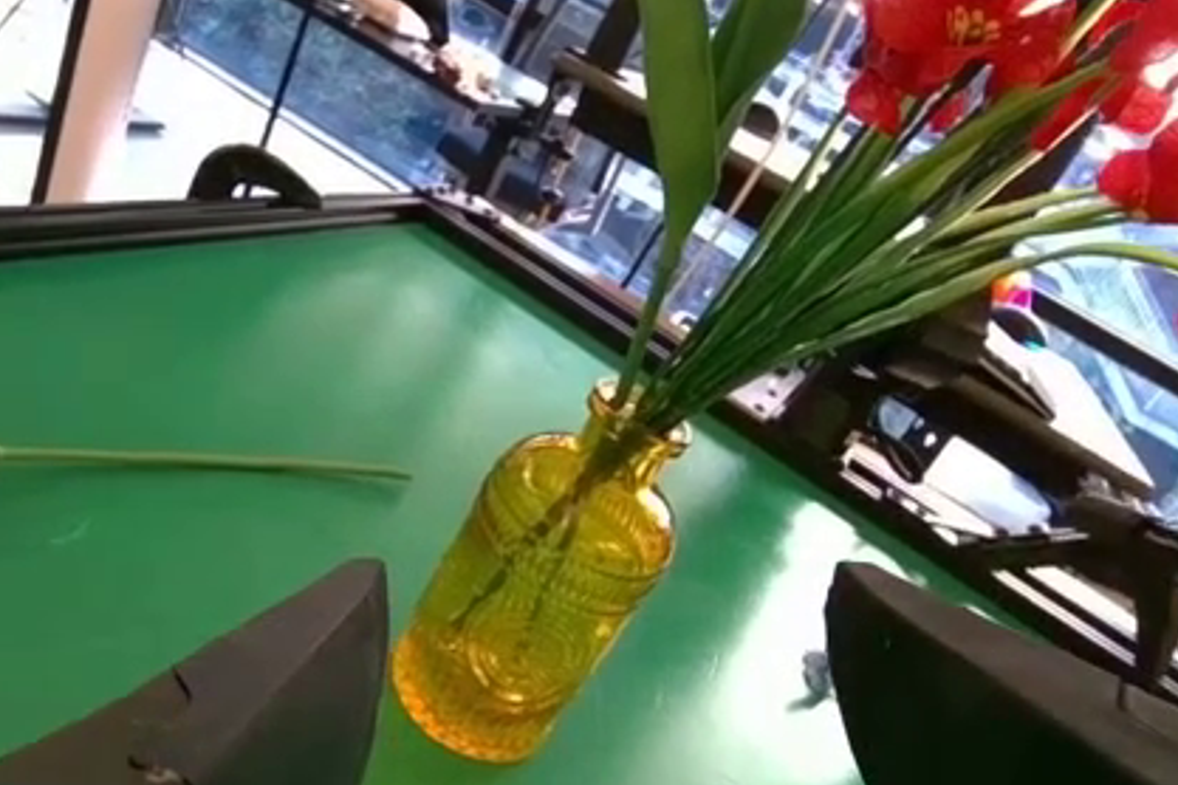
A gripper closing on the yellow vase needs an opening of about 6.1 cm.
